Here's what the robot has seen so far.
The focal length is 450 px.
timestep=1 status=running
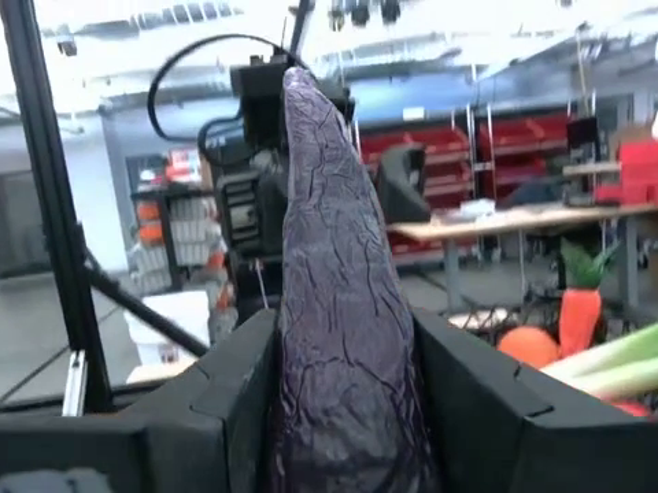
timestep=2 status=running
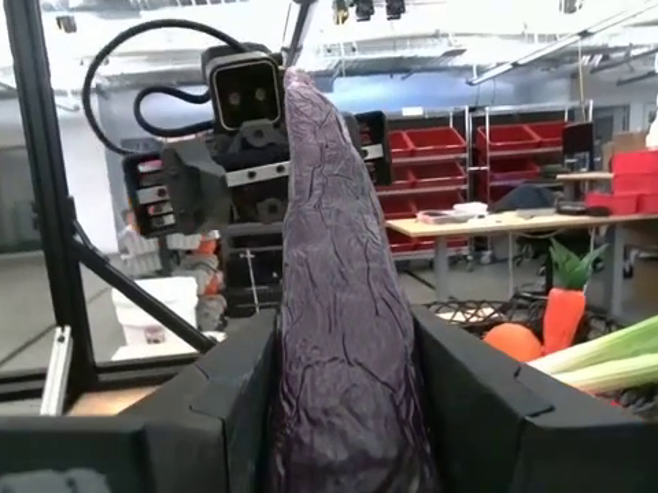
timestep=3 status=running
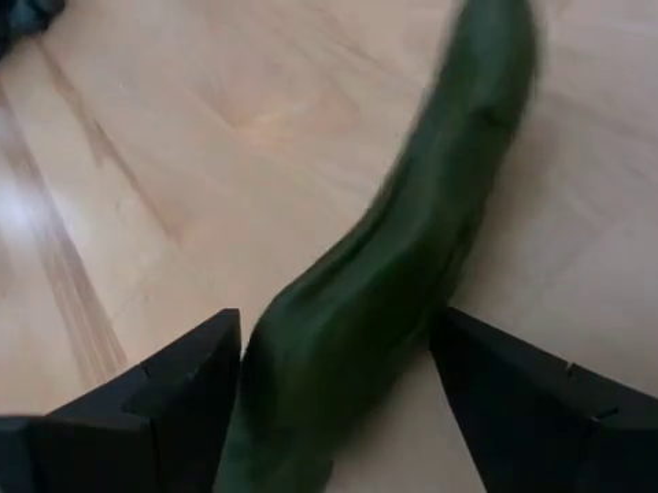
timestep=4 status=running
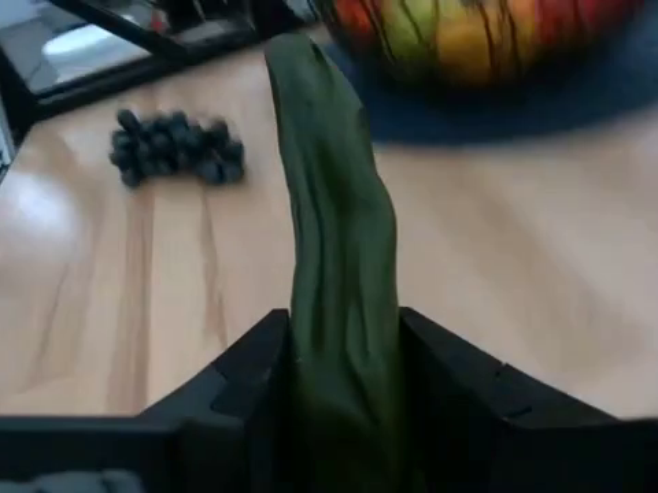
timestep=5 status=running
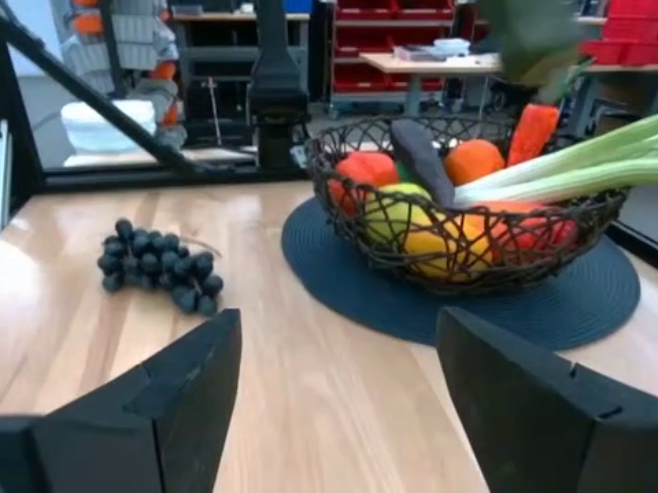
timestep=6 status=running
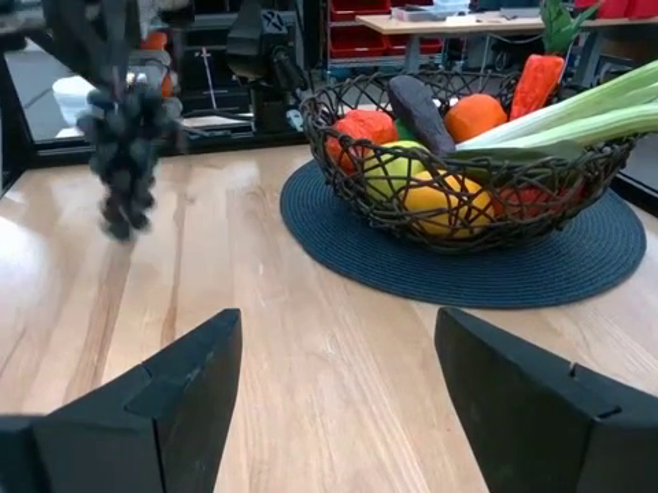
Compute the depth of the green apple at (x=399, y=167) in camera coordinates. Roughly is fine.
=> 0.4 m
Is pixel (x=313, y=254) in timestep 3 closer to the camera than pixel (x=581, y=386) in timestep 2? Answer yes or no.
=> yes
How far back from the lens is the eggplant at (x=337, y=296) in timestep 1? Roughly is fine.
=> 0.1 m
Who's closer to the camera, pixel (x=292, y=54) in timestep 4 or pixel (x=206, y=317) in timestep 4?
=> pixel (x=292, y=54) in timestep 4
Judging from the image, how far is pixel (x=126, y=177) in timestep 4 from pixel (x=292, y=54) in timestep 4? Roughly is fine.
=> 0.3 m
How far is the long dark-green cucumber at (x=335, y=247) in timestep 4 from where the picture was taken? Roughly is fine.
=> 0.1 m
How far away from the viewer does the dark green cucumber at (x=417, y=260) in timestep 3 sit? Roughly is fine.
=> 0.1 m
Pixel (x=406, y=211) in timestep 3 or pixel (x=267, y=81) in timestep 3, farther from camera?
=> pixel (x=267, y=81) in timestep 3
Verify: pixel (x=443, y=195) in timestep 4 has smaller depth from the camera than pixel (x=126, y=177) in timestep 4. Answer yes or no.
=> yes
